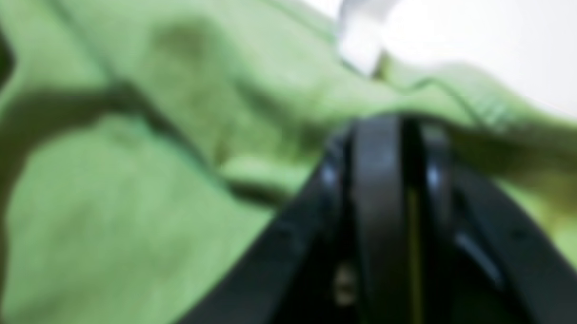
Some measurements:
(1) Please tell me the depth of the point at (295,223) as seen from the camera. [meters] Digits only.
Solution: 0.088
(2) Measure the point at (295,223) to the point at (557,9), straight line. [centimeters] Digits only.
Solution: 9.5
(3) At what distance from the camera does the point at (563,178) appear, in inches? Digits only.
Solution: 4.4
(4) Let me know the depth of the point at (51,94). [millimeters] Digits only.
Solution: 162
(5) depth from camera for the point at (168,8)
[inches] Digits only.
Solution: 6.1
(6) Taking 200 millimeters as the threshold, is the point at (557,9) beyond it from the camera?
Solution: No
